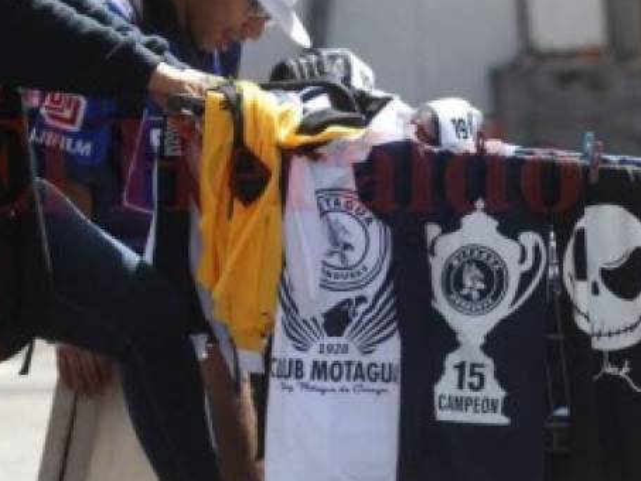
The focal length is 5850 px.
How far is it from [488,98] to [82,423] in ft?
57.6

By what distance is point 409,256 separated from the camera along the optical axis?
375 inches

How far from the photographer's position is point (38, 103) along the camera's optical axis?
35.6 ft

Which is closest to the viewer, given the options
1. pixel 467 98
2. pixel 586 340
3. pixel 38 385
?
pixel 586 340

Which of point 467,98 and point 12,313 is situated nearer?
point 12,313

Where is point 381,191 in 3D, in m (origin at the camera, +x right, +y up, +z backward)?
(0.10, 0.08, -9.52)

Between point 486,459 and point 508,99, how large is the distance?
1827 centimetres

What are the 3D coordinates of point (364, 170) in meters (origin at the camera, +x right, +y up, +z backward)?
(0.07, 0.11, -9.52)

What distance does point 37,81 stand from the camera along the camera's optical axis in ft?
30.7

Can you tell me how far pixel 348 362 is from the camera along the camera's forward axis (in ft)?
31.4

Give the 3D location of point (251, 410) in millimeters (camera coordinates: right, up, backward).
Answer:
(-128, -316, -10849)

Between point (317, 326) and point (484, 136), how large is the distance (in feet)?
1.79

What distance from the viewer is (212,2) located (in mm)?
10548

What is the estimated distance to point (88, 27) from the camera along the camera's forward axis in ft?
30.7

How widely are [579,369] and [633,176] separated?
336 mm

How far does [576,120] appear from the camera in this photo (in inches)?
1091

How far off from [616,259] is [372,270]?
0.43 meters

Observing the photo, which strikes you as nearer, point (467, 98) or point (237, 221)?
point (237, 221)

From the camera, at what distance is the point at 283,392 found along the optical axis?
31.4 ft

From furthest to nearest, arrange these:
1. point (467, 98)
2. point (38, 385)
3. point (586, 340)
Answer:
1. point (467, 98)
2. point (38, 385)
3. point (586, 340)

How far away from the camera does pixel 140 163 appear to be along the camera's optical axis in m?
10.9

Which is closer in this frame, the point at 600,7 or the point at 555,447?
the point at 555,447

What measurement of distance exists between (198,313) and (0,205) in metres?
0.68
